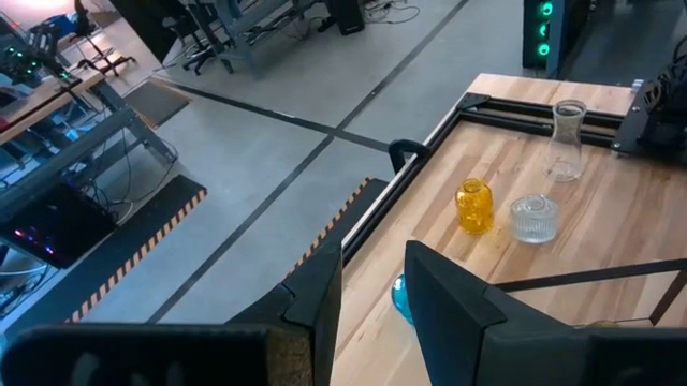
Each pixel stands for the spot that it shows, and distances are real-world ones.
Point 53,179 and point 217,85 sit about 6.2 ft from each other.
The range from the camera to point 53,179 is 7.8 ft.
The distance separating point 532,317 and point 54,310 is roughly 9.6 ft.
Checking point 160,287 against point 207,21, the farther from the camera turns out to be point 207,21.
